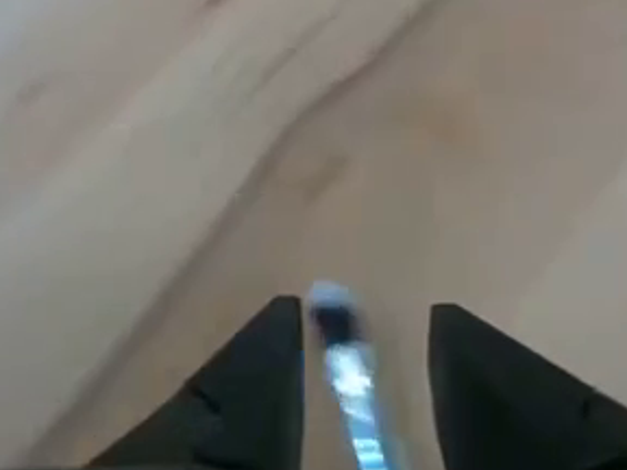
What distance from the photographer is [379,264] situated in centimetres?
13.6

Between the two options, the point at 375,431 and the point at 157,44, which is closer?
the point at 375,431

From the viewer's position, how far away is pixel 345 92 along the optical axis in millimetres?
149

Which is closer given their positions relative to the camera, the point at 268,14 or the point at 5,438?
the point at 5,438

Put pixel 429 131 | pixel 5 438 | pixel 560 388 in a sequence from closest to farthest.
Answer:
pixel 560 388
pixel 5 438
pixel 429 131

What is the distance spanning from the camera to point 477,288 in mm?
134

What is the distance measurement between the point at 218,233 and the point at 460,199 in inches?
1.90

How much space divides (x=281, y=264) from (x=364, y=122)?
0.035m

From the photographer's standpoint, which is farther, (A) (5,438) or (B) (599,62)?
(B) (599,62)

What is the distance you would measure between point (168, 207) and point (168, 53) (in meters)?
0.037

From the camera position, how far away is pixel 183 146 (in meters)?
0.144

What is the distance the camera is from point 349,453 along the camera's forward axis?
0.123 m

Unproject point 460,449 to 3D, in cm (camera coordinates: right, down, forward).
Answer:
(1.8, 2.7, 9.0)

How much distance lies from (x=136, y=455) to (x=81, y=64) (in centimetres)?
11.2

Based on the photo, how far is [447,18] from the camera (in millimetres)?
156

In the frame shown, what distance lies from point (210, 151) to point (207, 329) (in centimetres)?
3.7

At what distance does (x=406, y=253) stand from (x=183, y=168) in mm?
48

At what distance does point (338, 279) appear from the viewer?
0.135 m

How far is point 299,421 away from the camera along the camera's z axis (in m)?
0.092

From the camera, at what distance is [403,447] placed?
12.4 cm

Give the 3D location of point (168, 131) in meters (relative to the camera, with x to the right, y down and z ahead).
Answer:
(-0.030, -0.022, 0.146)

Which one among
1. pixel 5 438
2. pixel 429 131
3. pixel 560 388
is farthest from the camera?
pixel 429 131

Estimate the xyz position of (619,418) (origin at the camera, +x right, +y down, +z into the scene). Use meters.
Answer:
(0.030, 0.018, 0.070)
